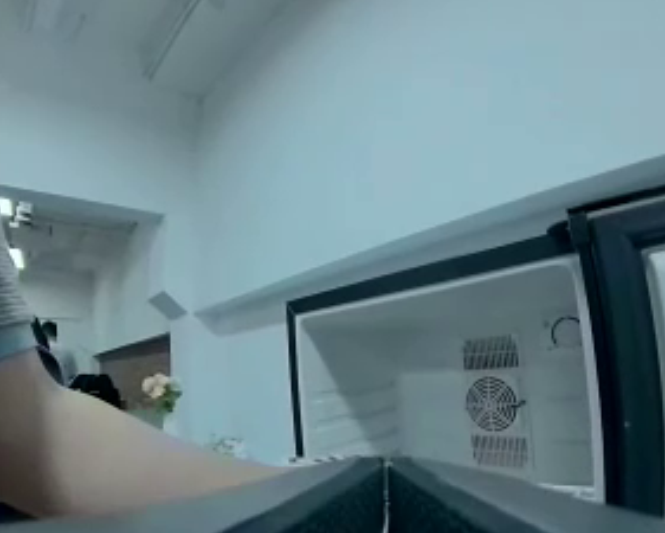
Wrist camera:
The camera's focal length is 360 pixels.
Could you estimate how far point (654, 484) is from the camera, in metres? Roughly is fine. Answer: 0.14
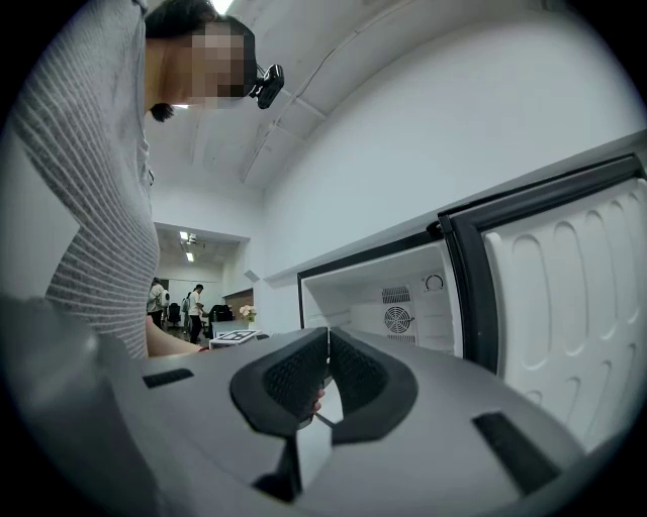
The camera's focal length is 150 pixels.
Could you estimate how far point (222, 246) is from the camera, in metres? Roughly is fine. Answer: 4.38
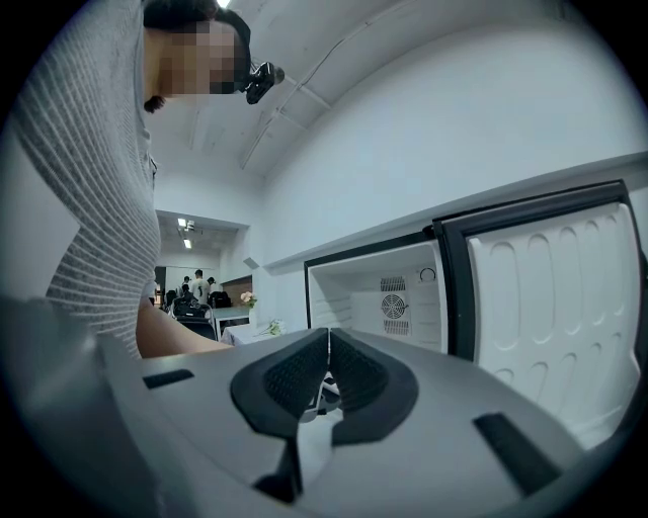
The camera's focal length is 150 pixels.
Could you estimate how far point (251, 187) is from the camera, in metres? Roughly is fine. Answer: 2.45
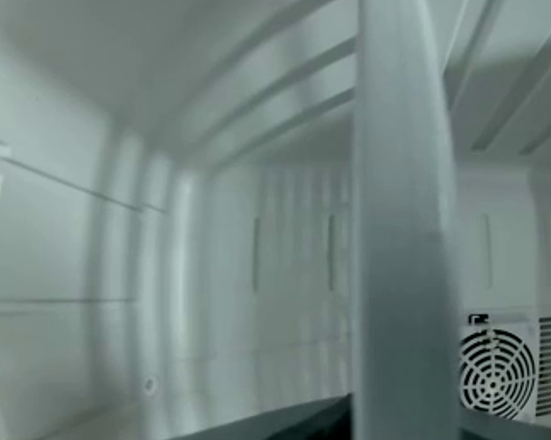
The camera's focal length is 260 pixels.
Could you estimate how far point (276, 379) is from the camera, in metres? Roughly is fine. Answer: 0.18
